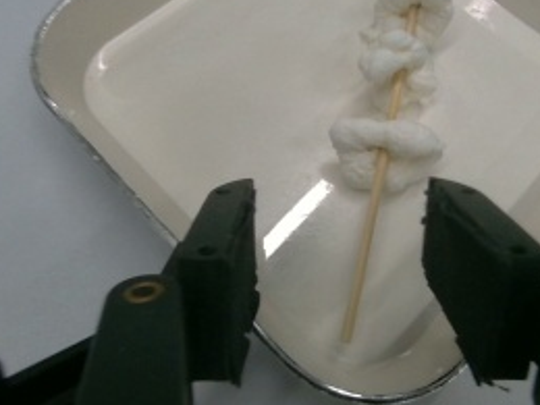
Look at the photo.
What's the distance between the surface at [181, 75] and the thin wooden skewer near [364, 254], in cm? Reply in plain English. Around 8 centimeters, point to point.
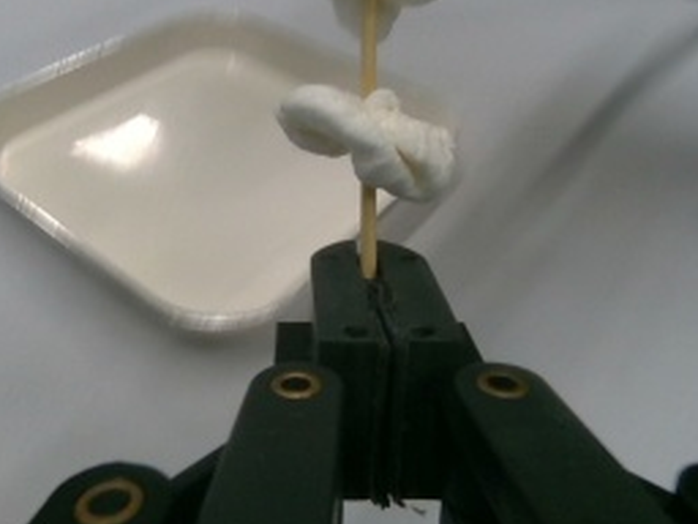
What's the distance between the surface at [36, 203] and the shallow tray near [132, 186], in cm? Reply in plain English. Around 3 centimeters, point to point.
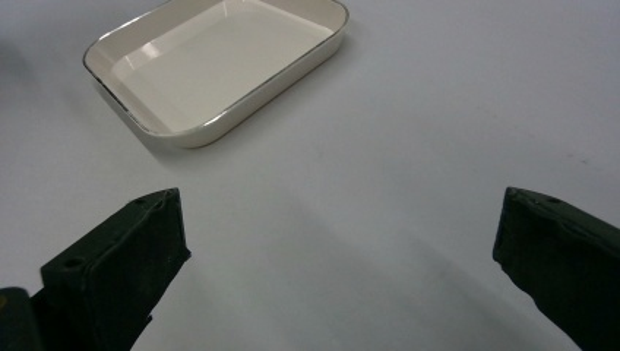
What's the distance between the bare tabletop near [439, 110] and the tray near [220, 72], in cm? Reply in plain English. Around 14 centimeters, point to point.
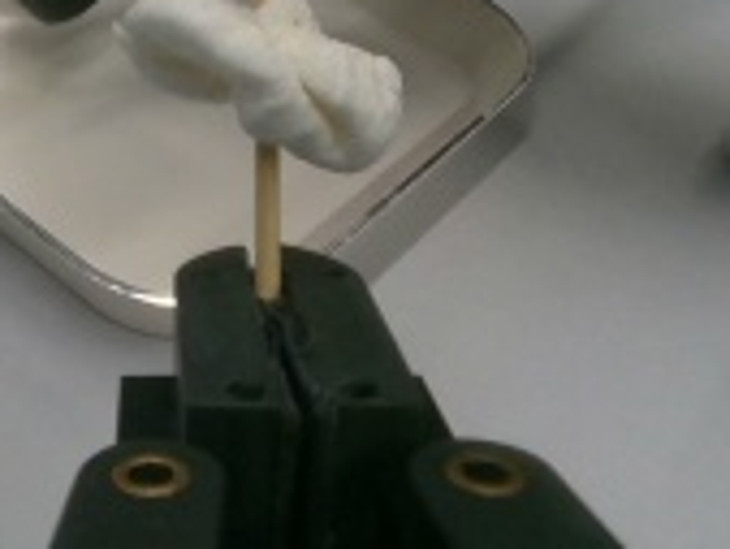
What's the distance between the surface at [15, 516] and the surface at [166, 399], in cm? Reply in plain English. Around 7 centimeters, point to point.
